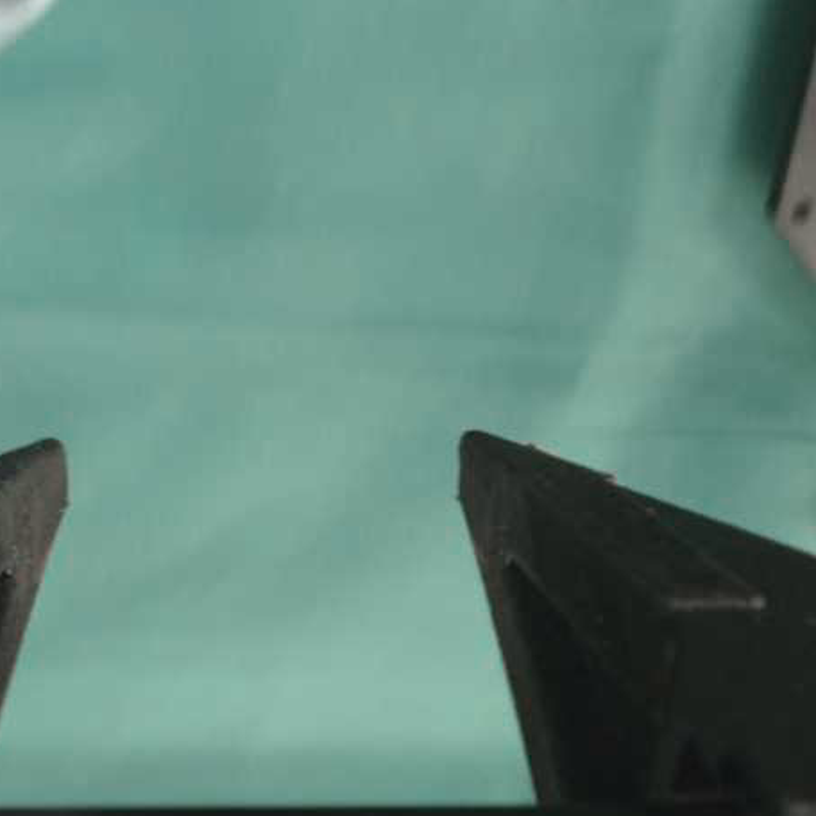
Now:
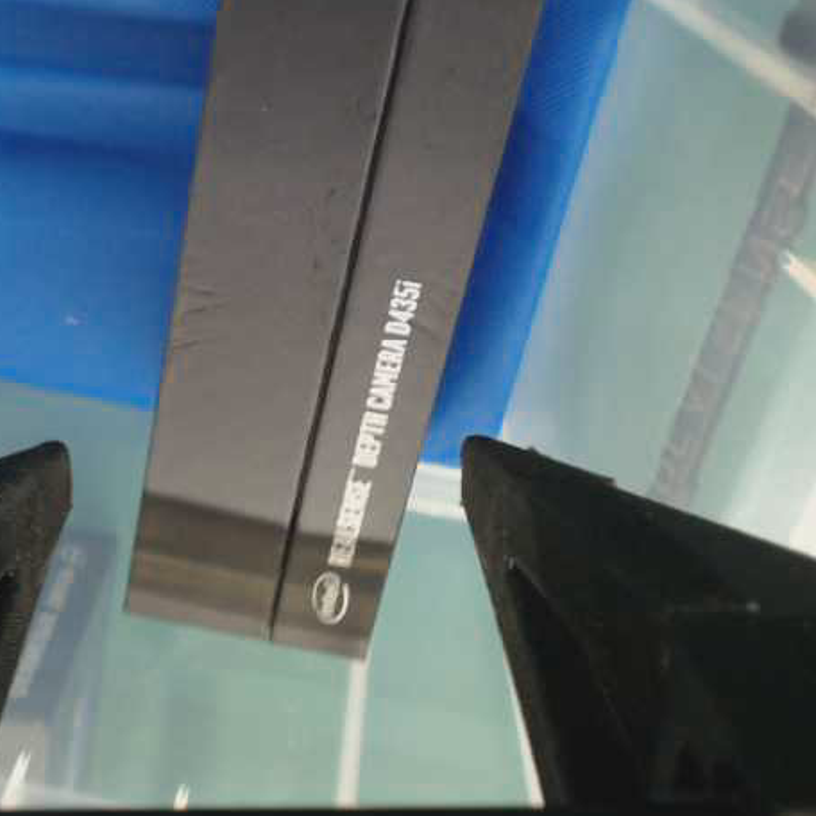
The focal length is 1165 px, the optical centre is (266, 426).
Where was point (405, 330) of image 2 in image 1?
out of view
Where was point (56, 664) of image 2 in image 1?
out of view
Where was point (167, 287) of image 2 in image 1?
out of view
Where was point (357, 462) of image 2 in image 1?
out of view
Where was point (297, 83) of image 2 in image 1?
out of view
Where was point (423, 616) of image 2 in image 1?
[5, 194]
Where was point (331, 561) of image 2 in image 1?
out of view
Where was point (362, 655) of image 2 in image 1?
out of view
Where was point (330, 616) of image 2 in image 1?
out of view
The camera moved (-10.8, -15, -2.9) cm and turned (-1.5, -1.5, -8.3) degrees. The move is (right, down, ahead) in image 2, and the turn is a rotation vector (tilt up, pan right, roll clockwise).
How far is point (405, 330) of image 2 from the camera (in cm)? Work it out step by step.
In image 1: out of view, so can't triangulate
Depth ≈ 21.3 cm
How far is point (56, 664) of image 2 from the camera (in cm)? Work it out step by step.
In image 1: out of view, so can't triangulate
Depth ≈ 30.1 cm
